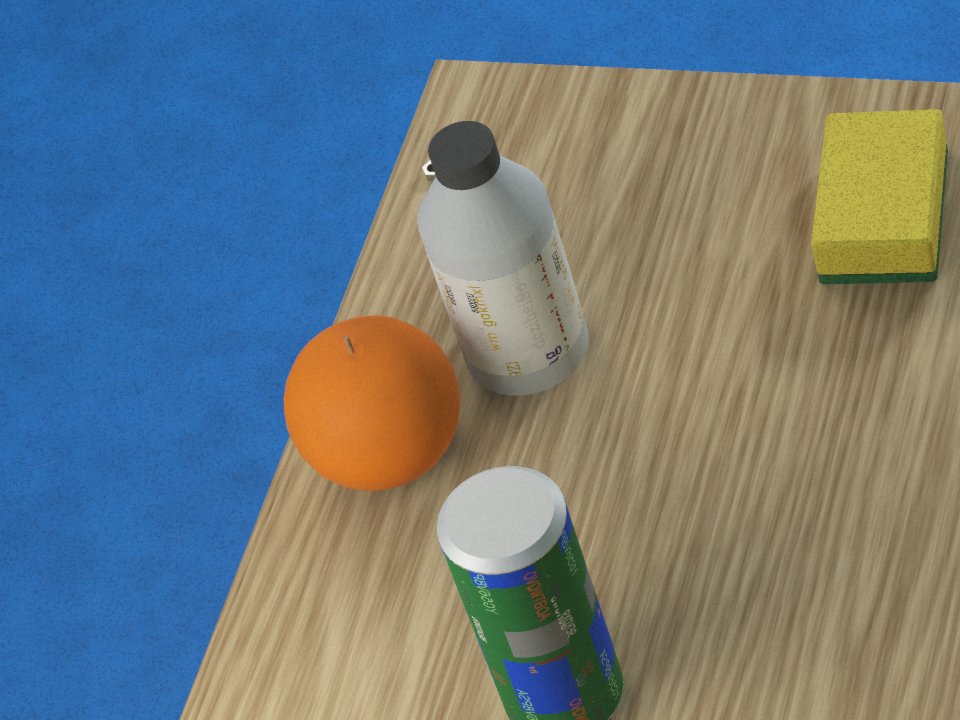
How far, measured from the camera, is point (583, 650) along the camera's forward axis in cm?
122.5

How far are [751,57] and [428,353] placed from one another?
1132mm

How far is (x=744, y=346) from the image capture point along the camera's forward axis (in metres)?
1.386

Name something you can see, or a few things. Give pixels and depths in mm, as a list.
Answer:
- can (530, 596): 1184 mm
- sponge (880, 197): 1387 mm

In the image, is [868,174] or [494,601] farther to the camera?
[868,174]

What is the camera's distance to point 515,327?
136.0 centimetres

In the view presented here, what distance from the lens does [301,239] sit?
2.404 m

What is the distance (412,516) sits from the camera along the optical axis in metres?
1.365

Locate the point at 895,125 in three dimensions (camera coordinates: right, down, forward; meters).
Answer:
(0.198, -0.112, 1.414)

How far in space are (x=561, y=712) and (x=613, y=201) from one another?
1.035ft

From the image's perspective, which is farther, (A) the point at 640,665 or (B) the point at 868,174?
(B) the point at 868,174

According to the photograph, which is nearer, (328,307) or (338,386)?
(338,386)

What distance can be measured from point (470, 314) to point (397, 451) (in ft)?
0.244

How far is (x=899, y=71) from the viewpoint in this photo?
2.375 meters

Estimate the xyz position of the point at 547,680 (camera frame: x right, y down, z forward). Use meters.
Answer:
(0.028, 0.133, 1.228)

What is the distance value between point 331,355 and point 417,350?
0.128 feet

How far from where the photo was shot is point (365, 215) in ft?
7.890

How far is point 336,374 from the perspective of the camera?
133.2 cm
